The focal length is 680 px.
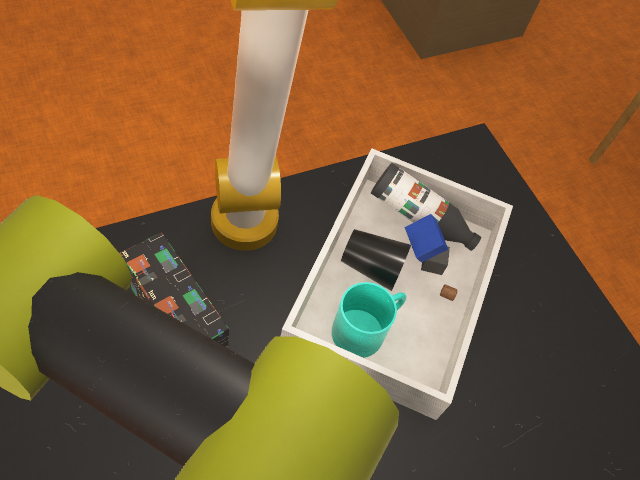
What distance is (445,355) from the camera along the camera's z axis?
3.517ft

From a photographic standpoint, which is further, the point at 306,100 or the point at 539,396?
the point at 306,100

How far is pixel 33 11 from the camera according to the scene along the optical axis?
2.315 m

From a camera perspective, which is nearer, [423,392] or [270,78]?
[270,78]

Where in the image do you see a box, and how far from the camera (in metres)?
[426,238], 1.090 metres

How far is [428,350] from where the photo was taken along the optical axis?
1073mm

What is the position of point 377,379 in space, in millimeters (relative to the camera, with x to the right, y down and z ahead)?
(83, 202, 987)

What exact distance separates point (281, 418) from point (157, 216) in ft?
2.573

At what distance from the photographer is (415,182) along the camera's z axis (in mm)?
1144

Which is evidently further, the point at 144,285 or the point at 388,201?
the point at 388,201

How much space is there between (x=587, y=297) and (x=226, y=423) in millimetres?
907

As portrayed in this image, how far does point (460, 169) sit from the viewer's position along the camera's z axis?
1.283 meters

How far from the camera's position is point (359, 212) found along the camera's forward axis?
3.923 feet

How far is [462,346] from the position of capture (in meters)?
1.004

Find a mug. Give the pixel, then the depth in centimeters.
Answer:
[365,315], 108.6 centimeters

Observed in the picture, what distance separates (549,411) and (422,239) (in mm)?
328

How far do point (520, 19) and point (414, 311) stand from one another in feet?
5.780

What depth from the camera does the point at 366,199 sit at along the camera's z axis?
3.979ft

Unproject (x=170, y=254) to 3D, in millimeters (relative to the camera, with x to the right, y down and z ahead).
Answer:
(-188, 18, 855)
